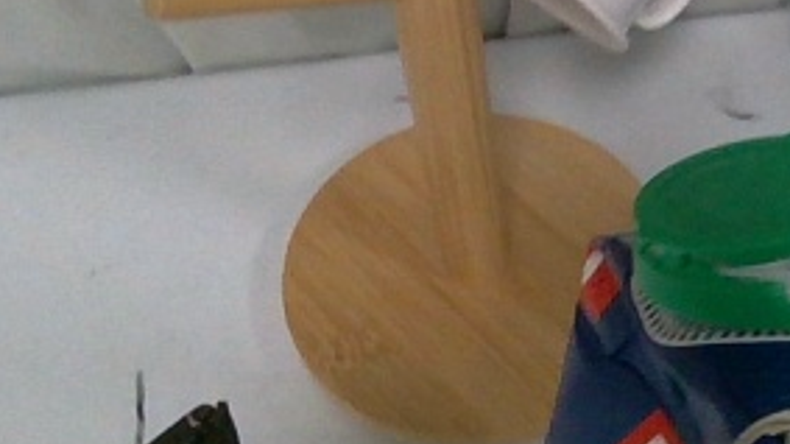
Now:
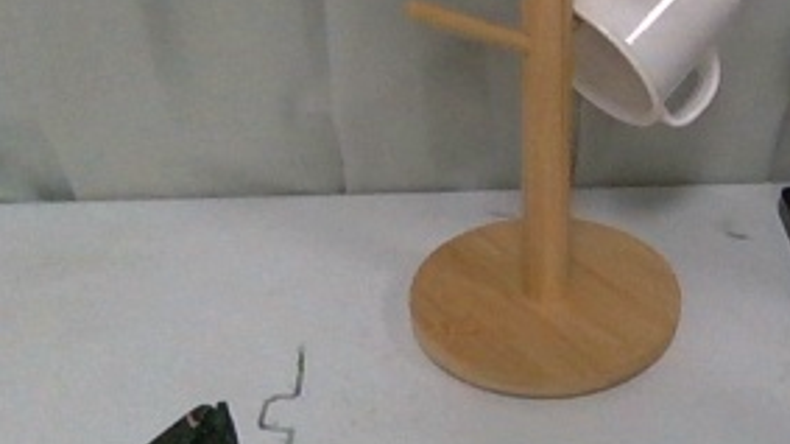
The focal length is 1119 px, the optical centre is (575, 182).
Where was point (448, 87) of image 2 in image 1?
out of view
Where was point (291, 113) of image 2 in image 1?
[76, 0]
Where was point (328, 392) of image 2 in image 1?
out of view
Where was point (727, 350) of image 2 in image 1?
hidden
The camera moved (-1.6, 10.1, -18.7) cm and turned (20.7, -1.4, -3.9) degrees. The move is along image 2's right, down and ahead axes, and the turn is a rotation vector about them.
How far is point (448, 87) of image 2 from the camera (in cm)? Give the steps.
In image 1: out of view, so can't triangulate
Estimated depth ≈ 56.7 cm
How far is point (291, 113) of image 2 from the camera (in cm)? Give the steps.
In image 1: (76, 0)
Lens distortion: small
Corrected for the turn = (76, 0) rotated by (-20.7, 1.4, 3.9) degrees = (107, 376)
Shift in y = 376 - 113 = 263 px
Pixels from centre = 376 - 182 = 194 px
Depth = (focal length · move down - pixels from centre · move ahead) / shift = (1119 · 10.1 - 194 · (-18.7)) / 263 = (11301.9 - (-3627.8)) / 263 = 14929.7 / 263 = 56.8 cm
